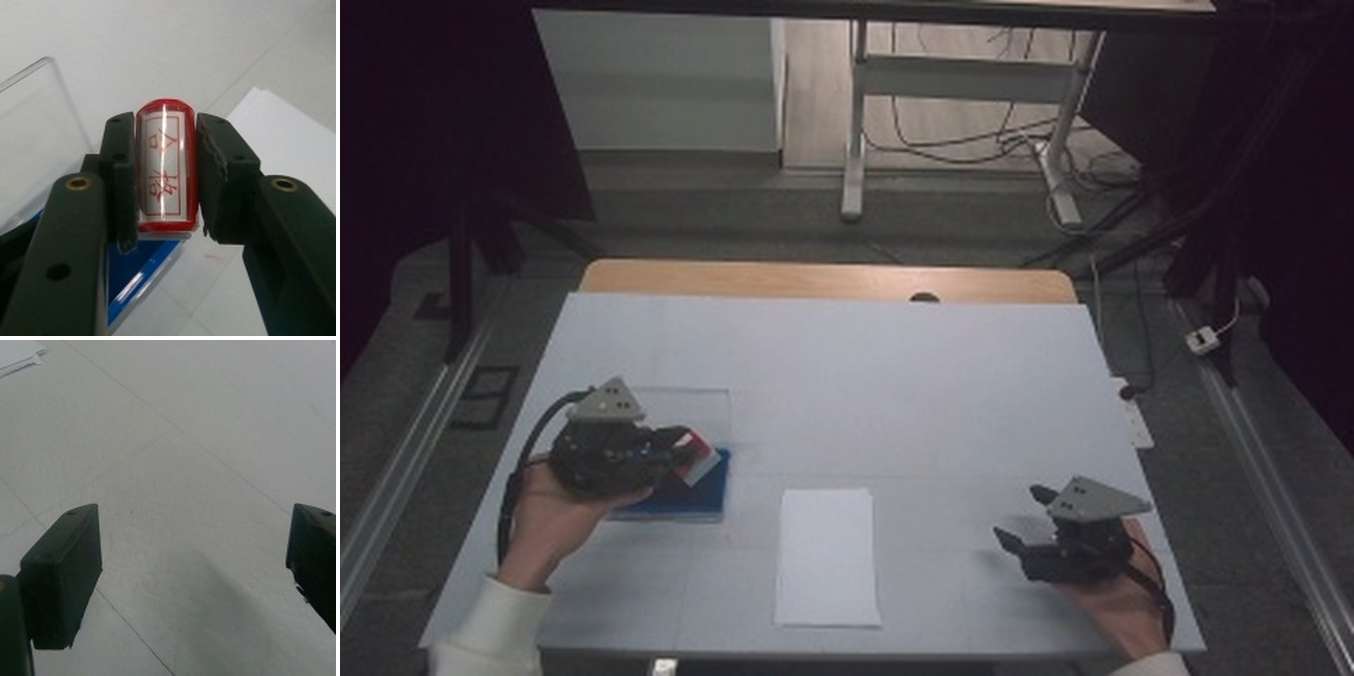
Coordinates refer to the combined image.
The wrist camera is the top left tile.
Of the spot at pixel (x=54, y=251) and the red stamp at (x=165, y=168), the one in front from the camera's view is the spot at pixel (x=54, y=251).
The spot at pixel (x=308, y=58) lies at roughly 34 cm from the camera.
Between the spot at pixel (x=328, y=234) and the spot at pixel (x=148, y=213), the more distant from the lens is the spot at pixel (x=148, y=213).
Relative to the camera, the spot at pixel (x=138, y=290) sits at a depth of 18 cm.
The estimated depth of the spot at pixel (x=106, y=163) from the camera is 8 cm.
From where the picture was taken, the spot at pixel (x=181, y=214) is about 10 cm away.
